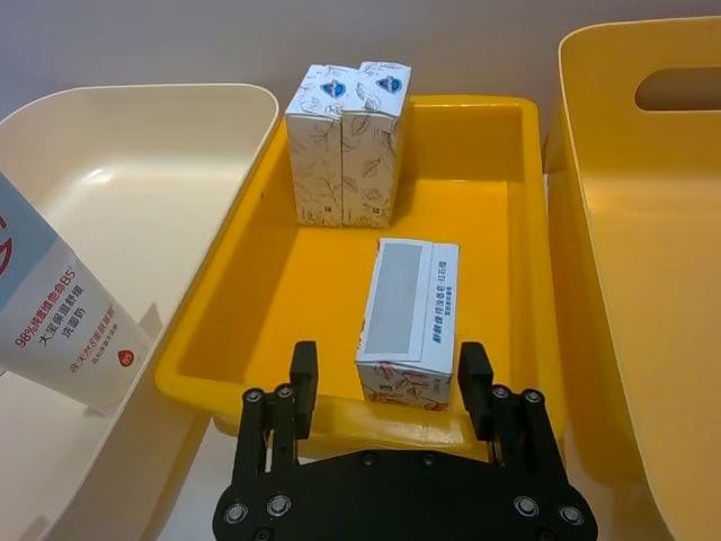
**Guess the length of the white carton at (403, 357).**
6.7 centimetres

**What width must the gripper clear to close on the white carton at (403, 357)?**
3.4 centimetres

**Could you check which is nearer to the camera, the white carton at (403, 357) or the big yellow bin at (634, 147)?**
the white carton

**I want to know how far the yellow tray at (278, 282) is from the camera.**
31.3 centimetres

